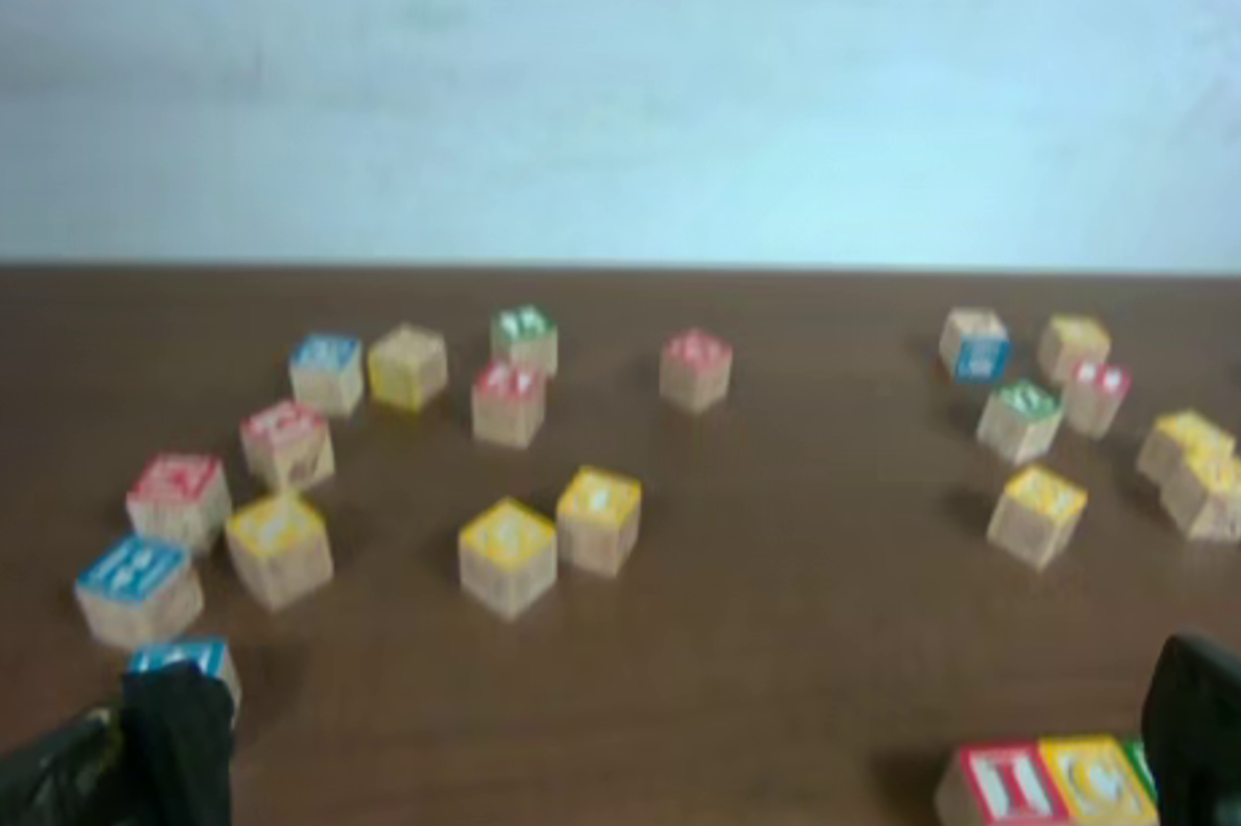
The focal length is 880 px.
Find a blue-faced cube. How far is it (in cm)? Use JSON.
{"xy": [973, 337], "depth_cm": 55.6}
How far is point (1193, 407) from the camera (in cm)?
55.9
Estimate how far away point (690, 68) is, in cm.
58.6
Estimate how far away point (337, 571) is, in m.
0.39
